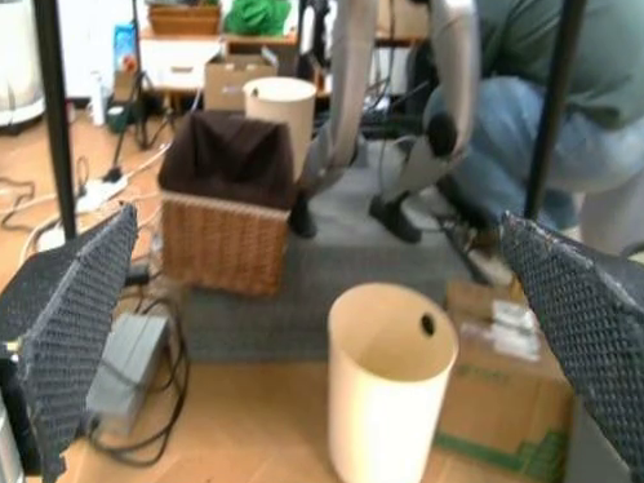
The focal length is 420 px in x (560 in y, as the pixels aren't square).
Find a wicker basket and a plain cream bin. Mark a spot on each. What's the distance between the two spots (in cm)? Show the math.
Wicker basket: at (227, 222), depth ~ 100.3 cm
Plain cream bin: at (386, 384), depth ~ 66.8 cm
Difference across the image ~ 34.6 cm
Depth difference = 100.3 - 66.8 = 33.5 cm
Distance = sqrt(difference across the image**2 + depth difference**2) = sqrt(34.6**2 + 33.5**2) = 48.2 cm
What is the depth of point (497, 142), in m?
1.264
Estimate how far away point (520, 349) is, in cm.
81.1
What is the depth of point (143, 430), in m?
0.907
